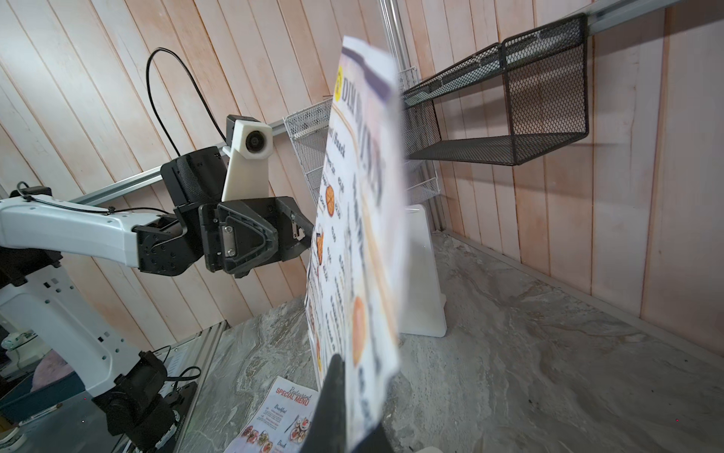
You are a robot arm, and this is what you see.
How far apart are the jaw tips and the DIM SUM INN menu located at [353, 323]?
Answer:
2.4 cm
